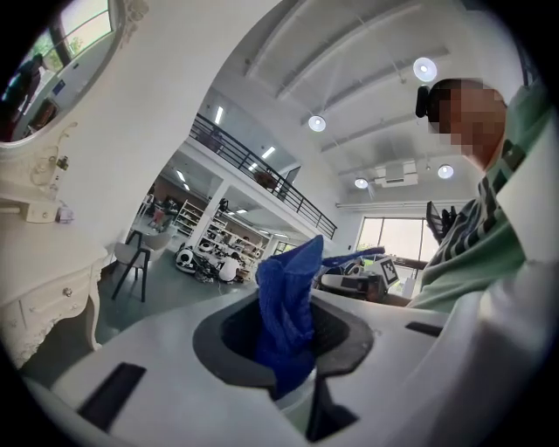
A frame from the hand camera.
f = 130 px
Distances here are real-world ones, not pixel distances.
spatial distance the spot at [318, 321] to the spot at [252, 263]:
173 in.
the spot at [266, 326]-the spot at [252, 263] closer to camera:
The spot at [266, 326].
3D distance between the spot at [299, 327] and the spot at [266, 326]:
1 in.
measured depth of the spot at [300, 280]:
3 in.
